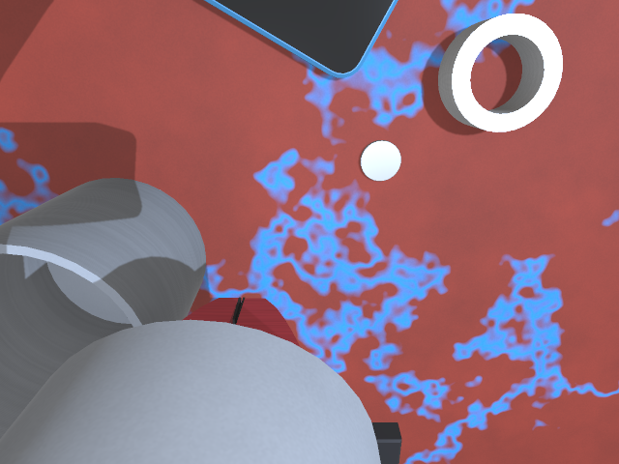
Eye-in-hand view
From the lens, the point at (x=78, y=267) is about 0.133 meters away.
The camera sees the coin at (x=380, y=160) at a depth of 0.212 meters.
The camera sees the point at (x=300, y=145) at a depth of 0.210 meters.
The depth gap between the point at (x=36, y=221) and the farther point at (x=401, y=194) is 0.071 meters.
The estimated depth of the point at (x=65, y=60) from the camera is 0.194 meters.
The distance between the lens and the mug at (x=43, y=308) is 0.211 meters.
